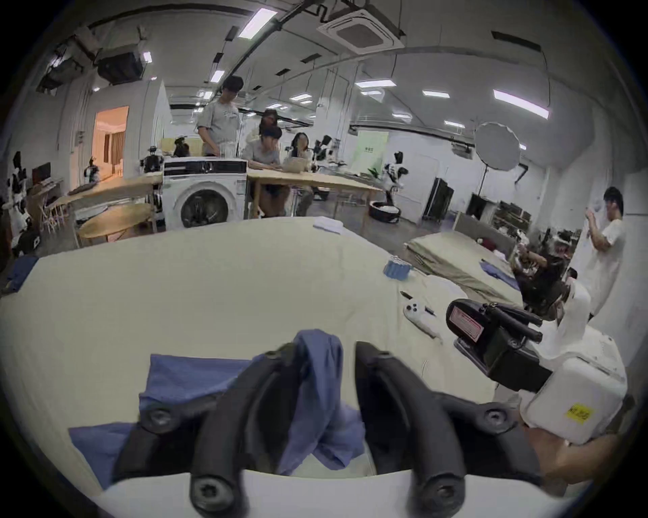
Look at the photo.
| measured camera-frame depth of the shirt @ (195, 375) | 23.2 centimetres |
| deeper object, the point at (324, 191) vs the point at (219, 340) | the point at (324, 191) |
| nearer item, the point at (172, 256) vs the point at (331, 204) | the point at (172, 256) |
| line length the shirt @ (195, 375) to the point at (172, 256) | 44.8 centimetres |
